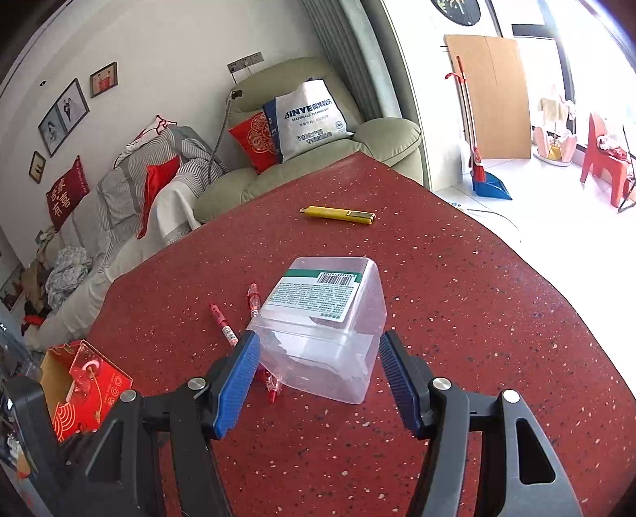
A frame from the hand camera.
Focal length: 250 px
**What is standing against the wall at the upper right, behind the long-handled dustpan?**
It is a large, flat brown board.

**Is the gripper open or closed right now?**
It is open.

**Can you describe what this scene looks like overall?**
A gripper reaches over a red speckled surface holding a clear plastic container, a yellow cutter-like tool, some red-wrapped sticks and a red box. Behind it is a living area with a green armchair, a sofa covered in blankets and cushions, and pictures on the wall. On the right, a bright doorway area has a dustpan, a small red chair and a large brown board.

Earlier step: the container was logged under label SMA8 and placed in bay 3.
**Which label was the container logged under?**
It was logged under label SMA8.

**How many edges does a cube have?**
Twelve edges

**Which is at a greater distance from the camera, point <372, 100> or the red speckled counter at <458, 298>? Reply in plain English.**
Of point <372, 100> and the red speckled counter at <458, 298>, the one farther from the camera is point <372, 100>.

